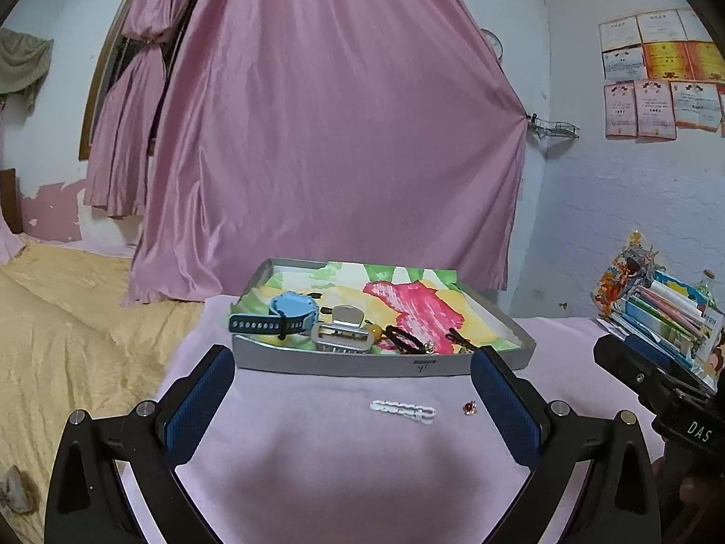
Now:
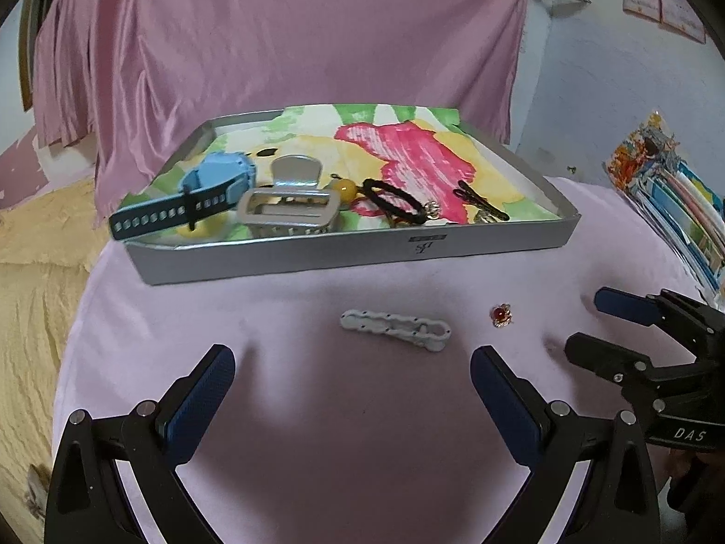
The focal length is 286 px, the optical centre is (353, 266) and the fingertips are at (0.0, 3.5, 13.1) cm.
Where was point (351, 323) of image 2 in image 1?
[377, 407]
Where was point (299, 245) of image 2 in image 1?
[348, 359]
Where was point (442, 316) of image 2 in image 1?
[431, 406]
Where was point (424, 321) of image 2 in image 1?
[420, 407]
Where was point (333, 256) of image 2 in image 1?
[367, 369]
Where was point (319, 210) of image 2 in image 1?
[359, 342]
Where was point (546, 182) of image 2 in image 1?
[516, 324]
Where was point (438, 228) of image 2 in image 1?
[433, 356]
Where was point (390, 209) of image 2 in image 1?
[402, 345]
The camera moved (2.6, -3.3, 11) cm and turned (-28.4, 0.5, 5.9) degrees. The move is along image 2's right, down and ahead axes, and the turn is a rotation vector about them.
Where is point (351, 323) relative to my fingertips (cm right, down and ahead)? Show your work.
Match in image 1: (377, 407)
Lens distortion: too large to triangulate
Depth by eye: about 14.7 cm
Right of the camera = (x - centre x) * depth / focal length = (351 - 353) * 14.7 / 286 = -0.1 cm
Down from the camera = (y - centre y) * depth / focal length = (323 - 266) * 14.7 / 286 = 2.9 cm
Offset = (right, down, depth) - fingertips = (-0.1, 2.9, 14.7) - (0.0, 3.5, 13.1) = (-0.1, -0.6, 1.6) cm
Between the fingers? no
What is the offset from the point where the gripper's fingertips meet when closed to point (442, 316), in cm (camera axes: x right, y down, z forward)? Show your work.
Match in image 1: (431, 406)
Lens distortion: too large to triangulate
Depth by eye: about 15.4 cm
Right of the camera: about 5.0 cm
Down from the camera: about 2.8 cm
Offset = (right, down, depth) - fingertips = (5.0, 2.8, 15.4) - (0.0, 3.5, 13.1) = (5.0, -0.7, 2.3) cm
Between the fingers? no
